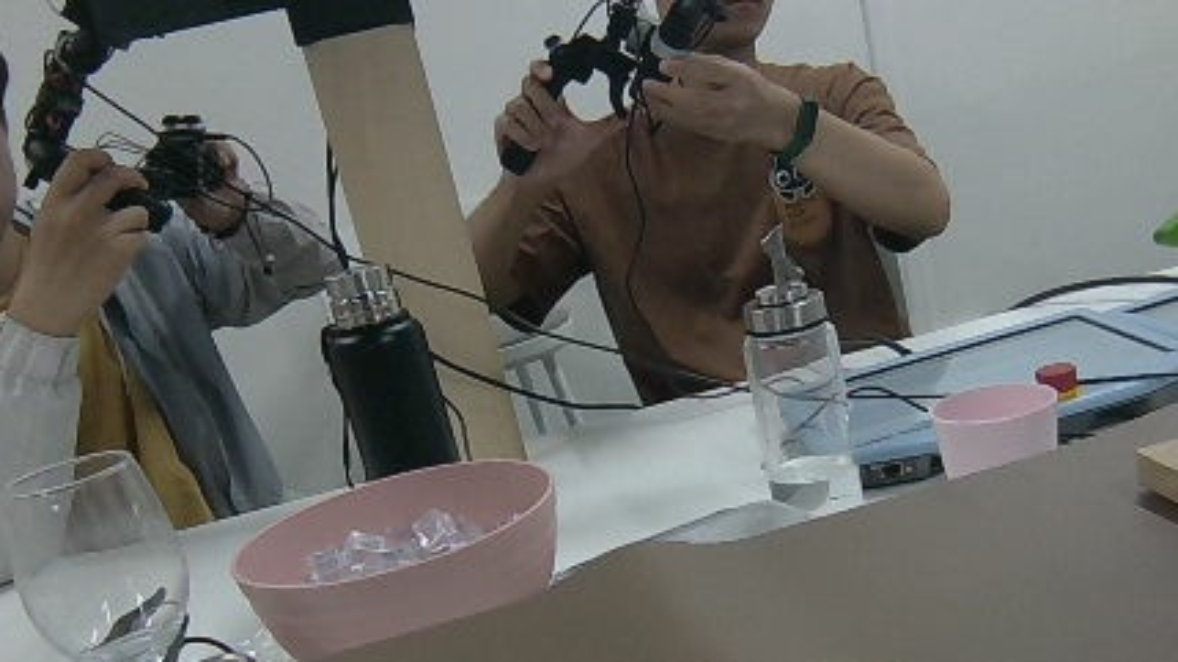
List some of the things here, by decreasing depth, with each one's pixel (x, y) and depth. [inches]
- black bottle: [377, 358], 35.6 in
- pink bowl: [512, 498], 32.0 in
- clear glass bottle: [792, 352], 30.8 in
- pink cup: [978, 429], 29.4 in

